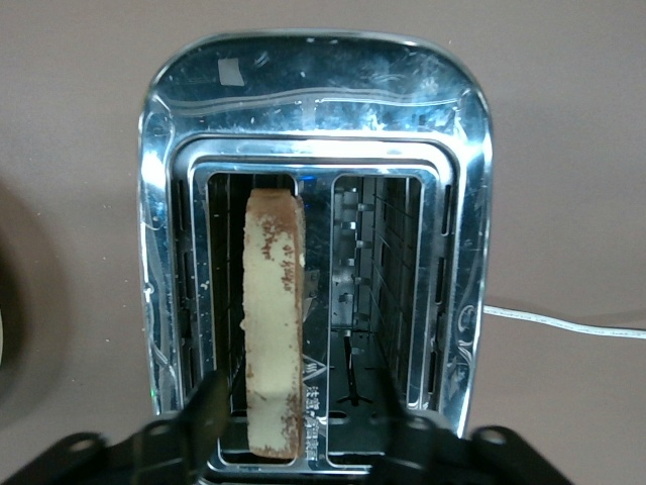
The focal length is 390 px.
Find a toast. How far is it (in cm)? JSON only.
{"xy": [275, 323], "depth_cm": 12.7}
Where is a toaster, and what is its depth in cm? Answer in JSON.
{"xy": [313, 81], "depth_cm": 15.1}
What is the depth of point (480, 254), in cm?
17.3
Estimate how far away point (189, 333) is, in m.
0.175
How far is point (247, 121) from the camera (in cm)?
15.4
